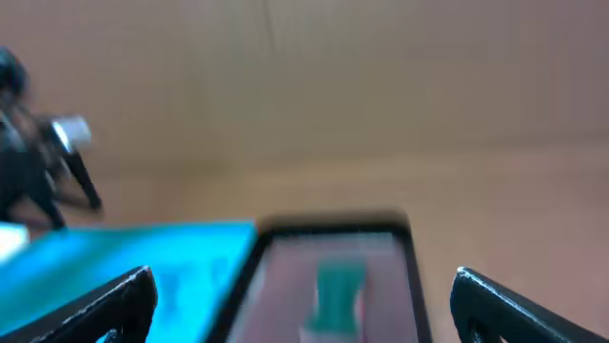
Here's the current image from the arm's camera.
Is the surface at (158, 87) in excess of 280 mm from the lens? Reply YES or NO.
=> YES
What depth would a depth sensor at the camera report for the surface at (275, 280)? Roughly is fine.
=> Around 376 mm
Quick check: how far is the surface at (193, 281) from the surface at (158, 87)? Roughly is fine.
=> Around 429 mm
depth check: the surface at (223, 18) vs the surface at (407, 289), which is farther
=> The surface at (223, 18)
